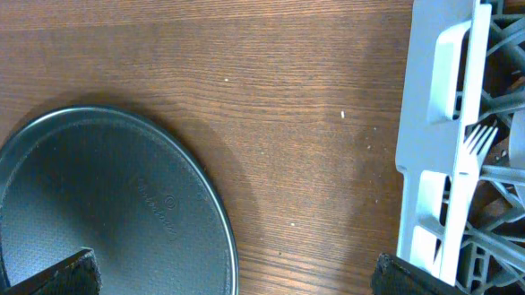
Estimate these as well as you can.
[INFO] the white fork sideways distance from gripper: 194 millimeters to the right
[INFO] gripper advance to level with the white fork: 143 millimeters
